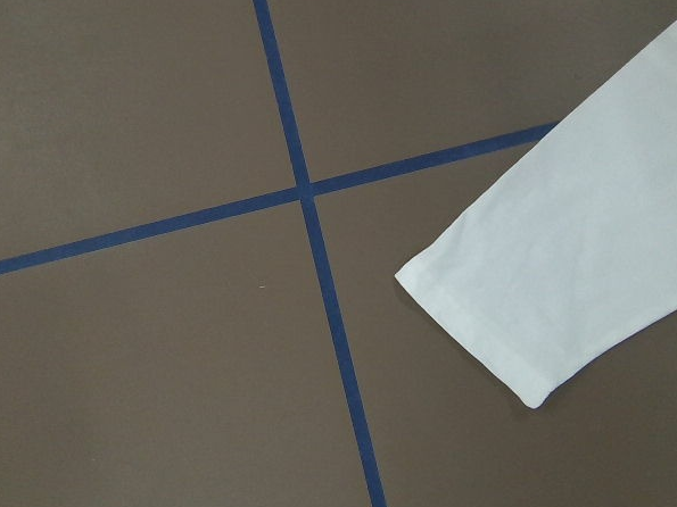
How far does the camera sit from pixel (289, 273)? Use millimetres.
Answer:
379 millimetres
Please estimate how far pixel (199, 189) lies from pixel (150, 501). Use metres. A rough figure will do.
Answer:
0.23 metres
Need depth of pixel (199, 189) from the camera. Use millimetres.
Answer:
385 millimetres
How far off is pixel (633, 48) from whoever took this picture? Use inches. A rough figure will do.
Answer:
15 inches
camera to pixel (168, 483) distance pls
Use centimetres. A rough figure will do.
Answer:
38 centimetres
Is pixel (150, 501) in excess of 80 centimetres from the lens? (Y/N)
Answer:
N
